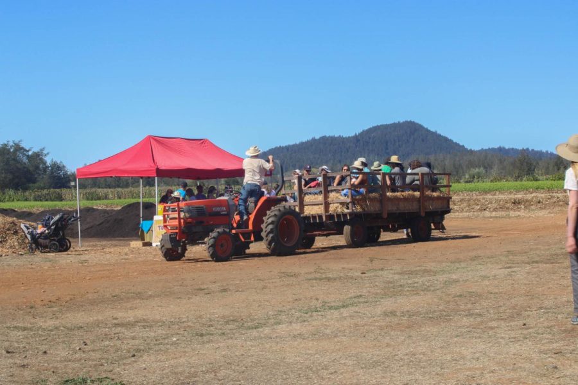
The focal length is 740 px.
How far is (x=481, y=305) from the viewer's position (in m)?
9.16

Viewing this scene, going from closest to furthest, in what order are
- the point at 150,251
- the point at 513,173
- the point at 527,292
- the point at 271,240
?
1. the point at 527,292
2. the point at 271,240
3. the point at 150,251
4. the point at 513,173

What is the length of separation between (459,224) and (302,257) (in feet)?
47.2

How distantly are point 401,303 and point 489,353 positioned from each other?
3083mm

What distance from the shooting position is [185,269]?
14930mm

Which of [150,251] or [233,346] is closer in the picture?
[233,346]

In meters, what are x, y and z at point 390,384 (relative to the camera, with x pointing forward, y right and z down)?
(5.79, 0.79, 1.49)

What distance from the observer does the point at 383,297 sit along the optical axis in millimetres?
10289

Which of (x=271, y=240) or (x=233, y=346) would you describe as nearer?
(x=233, y=346)

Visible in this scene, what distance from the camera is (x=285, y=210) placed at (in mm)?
16625

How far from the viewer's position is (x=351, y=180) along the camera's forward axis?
18234mm

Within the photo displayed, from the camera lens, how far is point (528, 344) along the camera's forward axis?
6.91 meters

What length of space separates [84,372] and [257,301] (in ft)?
13.7

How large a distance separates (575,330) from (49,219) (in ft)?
58.7

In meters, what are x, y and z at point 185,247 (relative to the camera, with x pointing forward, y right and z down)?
(16.94, -2.36, 1.25)

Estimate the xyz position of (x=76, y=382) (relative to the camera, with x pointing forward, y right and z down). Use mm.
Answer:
(6074, -1740, 1556)

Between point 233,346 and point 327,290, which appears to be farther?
point 327,290

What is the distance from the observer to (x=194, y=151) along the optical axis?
24.9 m

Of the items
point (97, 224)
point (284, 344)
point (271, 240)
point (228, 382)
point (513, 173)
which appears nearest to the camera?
point (228, 382)

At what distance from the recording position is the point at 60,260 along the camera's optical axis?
59.5ft

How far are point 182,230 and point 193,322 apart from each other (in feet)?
24.8

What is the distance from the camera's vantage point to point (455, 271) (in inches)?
500

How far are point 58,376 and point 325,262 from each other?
9290 mm
